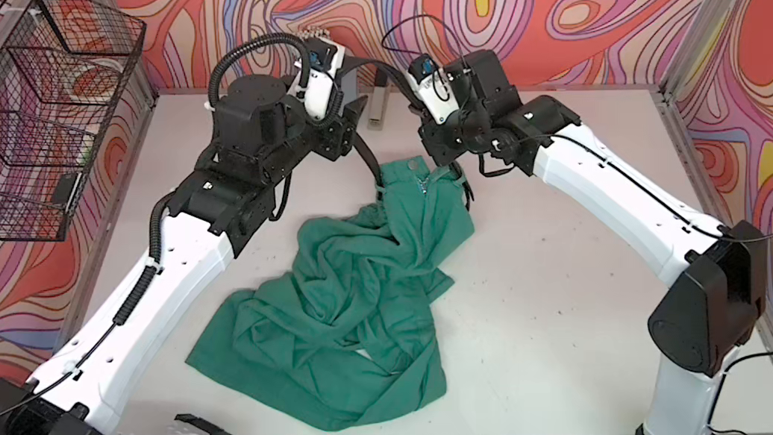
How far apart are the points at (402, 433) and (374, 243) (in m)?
0.28
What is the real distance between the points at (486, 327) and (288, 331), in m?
0.32
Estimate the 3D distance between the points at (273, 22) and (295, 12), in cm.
5.5
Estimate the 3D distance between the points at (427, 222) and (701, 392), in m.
0.43
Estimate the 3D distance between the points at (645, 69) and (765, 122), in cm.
32.8
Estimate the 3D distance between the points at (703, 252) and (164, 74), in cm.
110.9
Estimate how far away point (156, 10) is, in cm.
110.2
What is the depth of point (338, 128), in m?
0.64
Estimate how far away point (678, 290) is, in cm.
47.7
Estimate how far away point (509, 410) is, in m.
0.82
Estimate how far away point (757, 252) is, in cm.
48.5
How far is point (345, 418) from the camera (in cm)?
79.3
